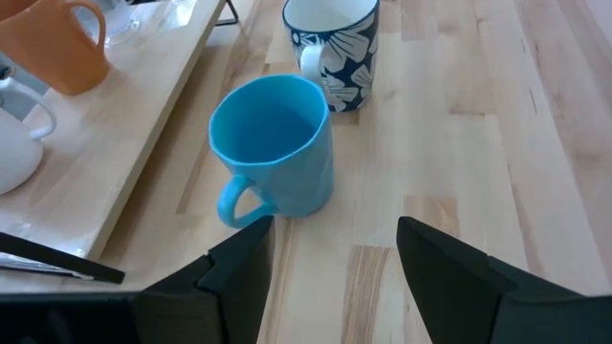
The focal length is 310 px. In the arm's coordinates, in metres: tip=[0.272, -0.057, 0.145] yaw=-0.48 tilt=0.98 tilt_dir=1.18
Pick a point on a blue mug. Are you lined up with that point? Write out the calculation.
Blue mug: at (349, 48)
Spot straight below the gripper: (350, 316)
Error right in the picture ≈ 0.018 m
Error up in the picture ≈ 0.189 m
Picture right, in the arm's axes = (cos(yaw), sin(yaw)) = (cos(-0.48), sin(-0.48)) = (0.887, -0.462)
Picture up, in the arm's axes = (-sin(yaw), cos(yaw)) = (0.462, 0.887)
Move = error right × picture right + error up × picture up = 0.018 × (0.887, -0.462) + 0.189 × (0.462, 0.887) = (0.103, 0.159) m
New position = tip + move = (0.272, -0.057) + (0.103, 0.159) = (0.375, 0.102) m
Length of the move = √(0.103² + 0.159²) = 0.189 m
Lined up (within 0.02 m)? 0.189 ≥ 0.02, so no
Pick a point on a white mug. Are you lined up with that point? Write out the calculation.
White mug: at (20, 144)
Spot straight below the gripper: (350, 316)
Error right in the picture ≈ -0.302 m
Error up in the picture ≈ 0.148 m
Picture right, in the arm's axes = (cos(yaw), sin(yaw)) = (cos(-0.48), sin(-0.48)) = (0.887, -0.462)
Picture up, in the arm's axes = (-sin(yaw), cos(yaw)) = (0.462, 0.887)
Move = error right × picture right + error up × picture up = -0.302 × (0.887, -0.462) + 0.148 × (0.462, 0.887) = (-0.199, 0.271) m
New position = tip + move = (0.272, -0.057) + (-0.199, 0.271) = (0.073, 0.214) m
Length of the move = √((-0.199)² + 0.271²) = 0.336 m
Lined up (within 0.02 m)? 0.336 ≥ 0.02, so no
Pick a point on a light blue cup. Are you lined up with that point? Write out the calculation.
Light blue cup: at (269, 128)
Spot straight below the gripper: (350, 316)
Error right in the picture ≈ -0.058 m
Error up in the picture ≈ 0.147 m
Picture right, in the arm's axes = (cos(yaw), sin(yaw)) = (cos(-0.48), sin(-0.48)) = (0.887, -0.462)
Picture up, in the arm's axes = (-sin(yaw), cos(yaw)) = (0.462, 0.887)
Move = error right × picture right + error up × picture up = -0.058 × (0.887, -0.462) + 0.147 × (0.462, 0.887) = (0.016, 0.157) m
New position = tip + move = (0.272, -0.057) + (0.016, 0.157) = (0.288, 0.100) m
Length of the move = √(0.016² + 0.157²) = 0.158 m
Lined up (within 0.02 m)? 0.158 ≥ 0.02, so no
